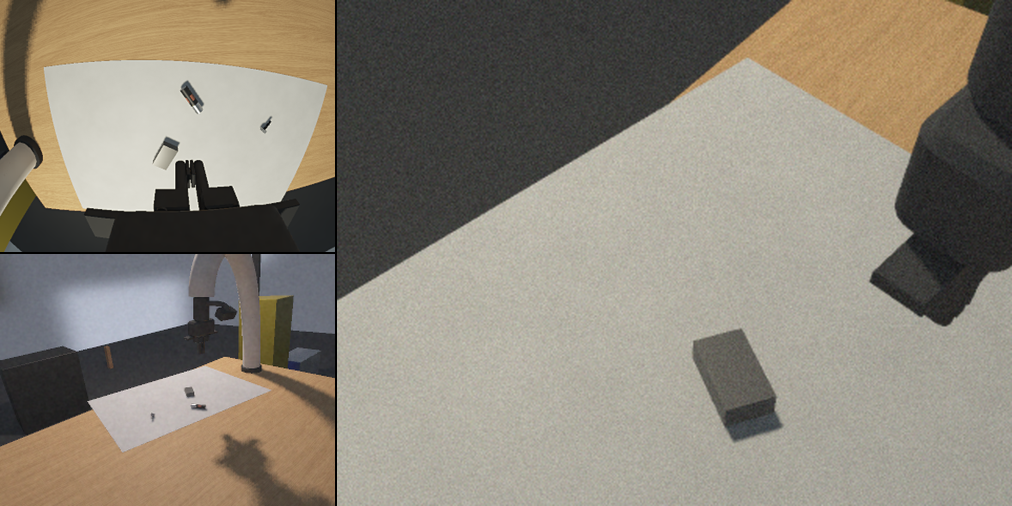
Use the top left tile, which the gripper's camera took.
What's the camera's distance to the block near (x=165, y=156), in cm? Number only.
34.2
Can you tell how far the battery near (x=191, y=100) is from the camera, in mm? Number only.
294
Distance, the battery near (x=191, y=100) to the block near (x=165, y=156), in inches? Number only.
4.7
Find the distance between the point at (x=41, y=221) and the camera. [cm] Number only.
188.3
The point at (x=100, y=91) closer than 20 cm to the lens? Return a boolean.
False
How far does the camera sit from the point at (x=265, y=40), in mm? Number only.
254
